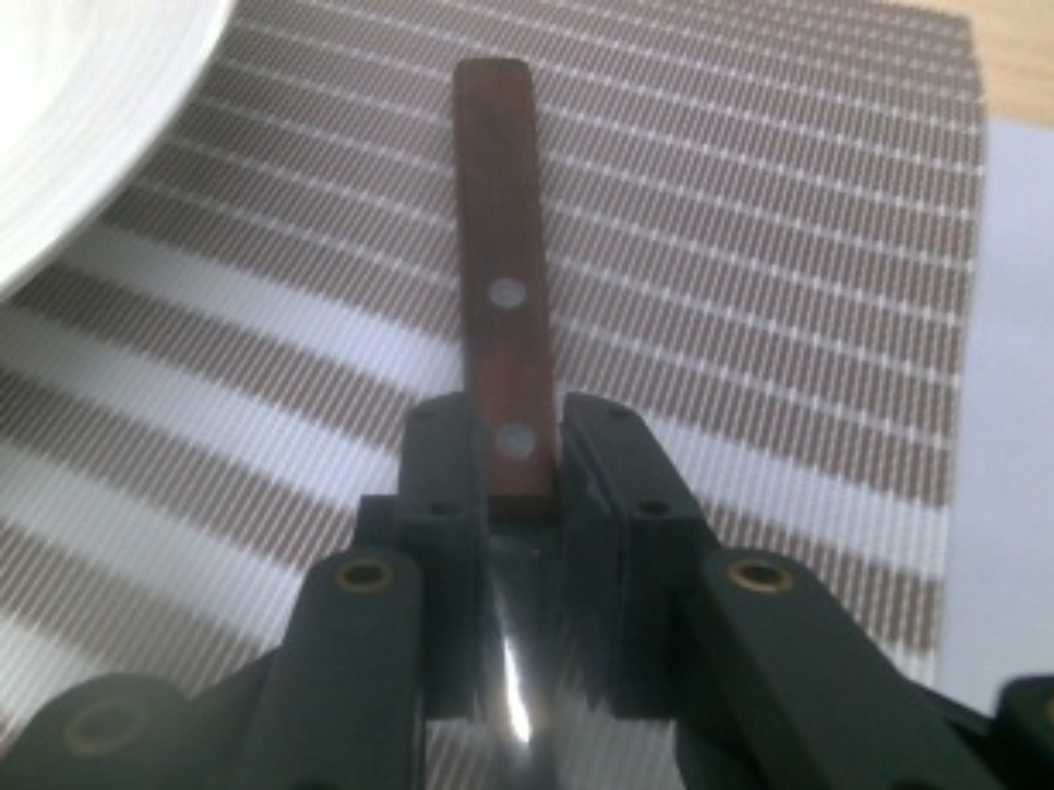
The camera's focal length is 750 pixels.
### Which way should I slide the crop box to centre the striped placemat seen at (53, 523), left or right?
left

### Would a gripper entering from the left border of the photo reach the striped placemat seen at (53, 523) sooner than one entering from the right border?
yes

